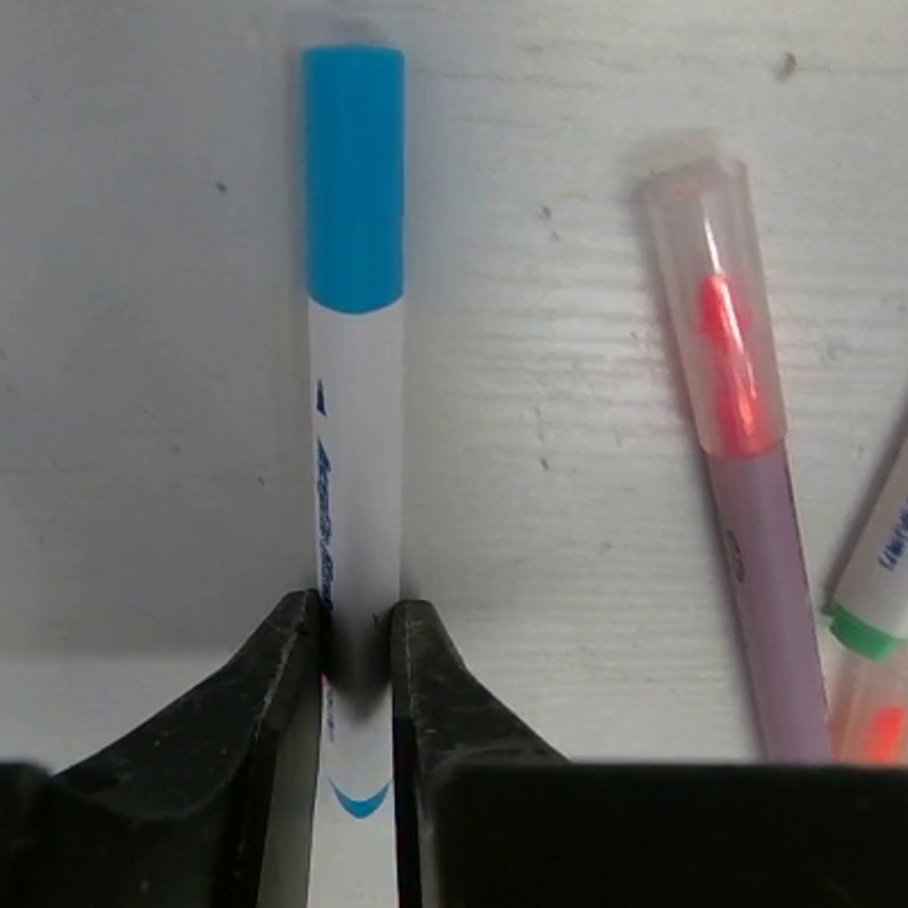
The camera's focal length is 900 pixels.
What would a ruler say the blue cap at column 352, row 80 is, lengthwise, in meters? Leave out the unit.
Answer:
0.031
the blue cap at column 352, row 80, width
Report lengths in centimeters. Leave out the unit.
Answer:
1.2
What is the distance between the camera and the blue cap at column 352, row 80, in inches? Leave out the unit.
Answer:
4.1
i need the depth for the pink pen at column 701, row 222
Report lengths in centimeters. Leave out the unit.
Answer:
11.7
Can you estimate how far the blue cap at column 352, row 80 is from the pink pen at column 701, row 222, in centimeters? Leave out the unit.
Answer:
4.9
